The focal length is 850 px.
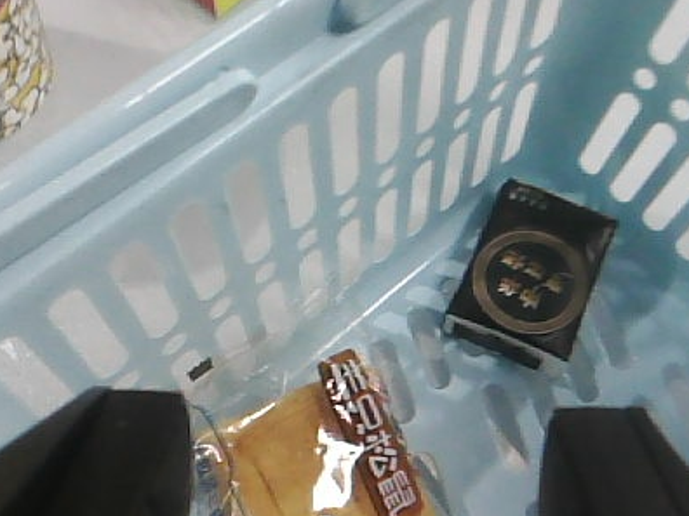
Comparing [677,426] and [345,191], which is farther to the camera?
[677,426]

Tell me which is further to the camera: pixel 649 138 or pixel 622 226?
pixel 622 226

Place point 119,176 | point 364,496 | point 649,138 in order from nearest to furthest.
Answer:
point 119,176 < point 364,496 < point 649,138

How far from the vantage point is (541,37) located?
316 mm

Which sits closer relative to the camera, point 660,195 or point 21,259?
point 21,259

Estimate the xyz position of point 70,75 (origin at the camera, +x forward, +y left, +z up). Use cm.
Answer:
(43.3, 13.6, 9.1)

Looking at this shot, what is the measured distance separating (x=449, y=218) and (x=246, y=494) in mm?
162

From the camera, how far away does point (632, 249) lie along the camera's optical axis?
39.0 cm

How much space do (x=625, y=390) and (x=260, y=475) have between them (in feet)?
0.563

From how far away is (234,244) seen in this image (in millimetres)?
265

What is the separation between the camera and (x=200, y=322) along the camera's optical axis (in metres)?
0.286

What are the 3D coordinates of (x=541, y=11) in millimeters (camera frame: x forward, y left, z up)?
(301, -70, 88)

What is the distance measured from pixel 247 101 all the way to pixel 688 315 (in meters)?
0.250

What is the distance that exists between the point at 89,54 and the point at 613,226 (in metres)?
0.270

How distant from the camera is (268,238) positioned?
11.02 inches

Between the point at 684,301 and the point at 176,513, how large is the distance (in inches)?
12.87

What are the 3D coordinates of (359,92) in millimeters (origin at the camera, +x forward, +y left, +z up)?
(254, -4, 49)

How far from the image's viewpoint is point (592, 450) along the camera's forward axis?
10.0cm

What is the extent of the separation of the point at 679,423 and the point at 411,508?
0.450 ft

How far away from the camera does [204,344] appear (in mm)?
300

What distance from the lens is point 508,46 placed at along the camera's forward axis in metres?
0.303

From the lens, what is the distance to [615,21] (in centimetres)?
31.7

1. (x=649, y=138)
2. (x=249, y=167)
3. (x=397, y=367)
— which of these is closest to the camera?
(x=249, y=167)
